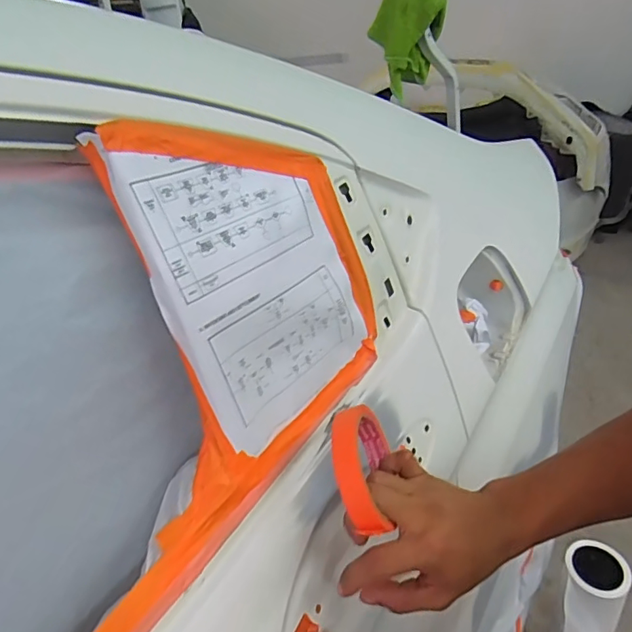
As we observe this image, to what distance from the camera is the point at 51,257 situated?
356mm

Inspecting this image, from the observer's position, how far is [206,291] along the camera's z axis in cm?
38.1

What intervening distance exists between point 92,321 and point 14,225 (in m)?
0.08

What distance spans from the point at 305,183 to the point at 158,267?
0.18 m

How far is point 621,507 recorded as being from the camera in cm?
39.6

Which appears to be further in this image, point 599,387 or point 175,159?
point 599,387

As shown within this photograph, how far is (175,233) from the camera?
37.1 centimetres

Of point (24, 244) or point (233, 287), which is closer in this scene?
point (24, 244)

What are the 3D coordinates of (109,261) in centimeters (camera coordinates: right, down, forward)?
(-15.4, -4.1, 38.5)

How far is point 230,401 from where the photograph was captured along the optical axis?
39.3cm

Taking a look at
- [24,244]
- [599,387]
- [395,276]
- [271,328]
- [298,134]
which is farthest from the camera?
[599,387]

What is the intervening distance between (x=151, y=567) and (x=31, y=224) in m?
0.25

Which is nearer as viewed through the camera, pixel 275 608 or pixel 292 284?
pixel 275 608

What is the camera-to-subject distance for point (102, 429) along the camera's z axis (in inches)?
15.38

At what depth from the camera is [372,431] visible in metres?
0.43

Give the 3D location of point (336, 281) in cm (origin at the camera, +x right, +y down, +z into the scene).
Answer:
(2.1, -3.4, 49.7)

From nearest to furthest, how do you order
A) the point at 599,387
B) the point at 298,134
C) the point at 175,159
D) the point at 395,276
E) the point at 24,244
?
the point at 24,244 → the point at 175,159 → the point at 298,134 → the point at 395,276 → the point at 599,387

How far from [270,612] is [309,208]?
0.34 meters

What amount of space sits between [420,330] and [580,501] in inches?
9.94

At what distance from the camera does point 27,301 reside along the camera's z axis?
1.140 ft

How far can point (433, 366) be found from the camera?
598mm

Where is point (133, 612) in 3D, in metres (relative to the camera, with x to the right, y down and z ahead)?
(-0.118, 0.192, 0.345)

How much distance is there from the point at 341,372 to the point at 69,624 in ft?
0.96
